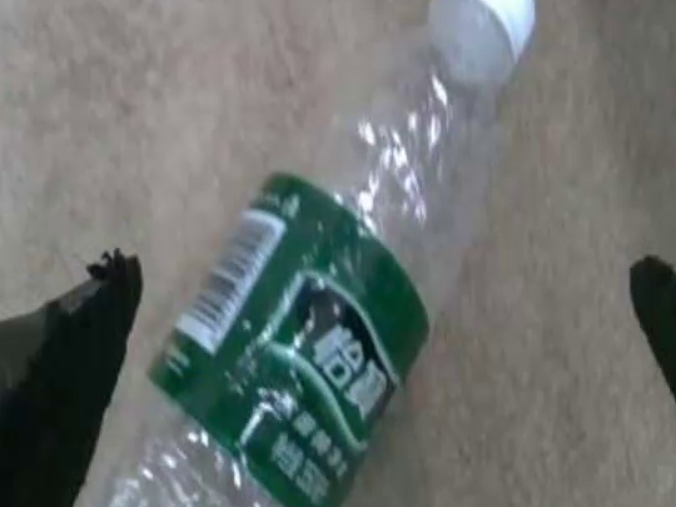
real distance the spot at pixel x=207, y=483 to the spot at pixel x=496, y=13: 0.14 m
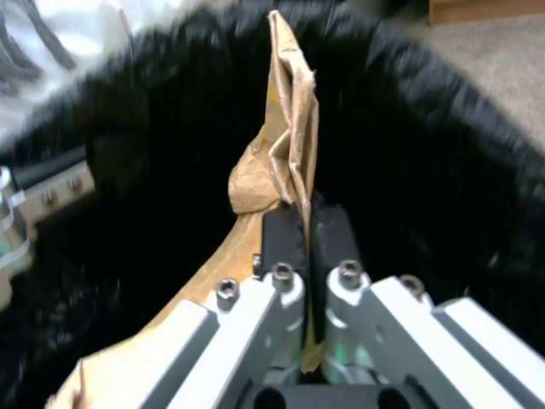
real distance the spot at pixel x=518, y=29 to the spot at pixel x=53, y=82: 1.09 m
